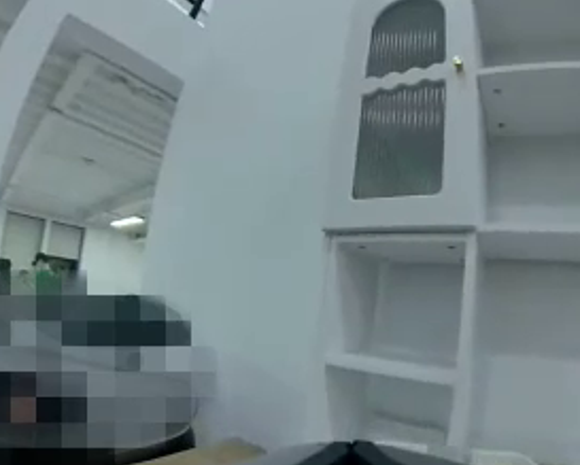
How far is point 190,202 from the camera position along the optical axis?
1.532m

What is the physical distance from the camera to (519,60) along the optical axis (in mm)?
701

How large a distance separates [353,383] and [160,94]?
2606 mm

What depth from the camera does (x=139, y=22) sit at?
1725 mm

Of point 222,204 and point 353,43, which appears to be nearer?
point 353,43

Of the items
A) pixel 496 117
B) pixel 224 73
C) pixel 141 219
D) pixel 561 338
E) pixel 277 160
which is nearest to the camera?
pixel 561 338

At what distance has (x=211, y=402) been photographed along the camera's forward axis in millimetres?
1140

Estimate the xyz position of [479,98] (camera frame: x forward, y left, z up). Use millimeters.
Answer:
(533, -343, 268)

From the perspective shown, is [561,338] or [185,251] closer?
[561,338]

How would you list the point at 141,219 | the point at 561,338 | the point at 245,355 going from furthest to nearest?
the point at 141,219 > the point at 245,355 > the point at 561,338

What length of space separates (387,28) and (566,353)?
84.6 centimetres

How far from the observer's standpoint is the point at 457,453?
38.4 cm

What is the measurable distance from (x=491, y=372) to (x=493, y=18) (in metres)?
0.901

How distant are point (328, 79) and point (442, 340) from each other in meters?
0.982

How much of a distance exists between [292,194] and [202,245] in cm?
49.2

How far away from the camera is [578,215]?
0.539 meters

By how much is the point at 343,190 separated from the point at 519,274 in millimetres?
443

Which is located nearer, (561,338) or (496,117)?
(561,338)

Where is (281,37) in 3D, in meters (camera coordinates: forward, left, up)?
(1.436, 0.066, 0.903)

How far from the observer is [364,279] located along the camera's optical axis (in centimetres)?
72.6

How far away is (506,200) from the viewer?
65.4 cm

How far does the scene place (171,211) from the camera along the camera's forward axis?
64.32 inches

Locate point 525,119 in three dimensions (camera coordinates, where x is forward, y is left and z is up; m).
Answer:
(0.603, -0.515, 0.280)
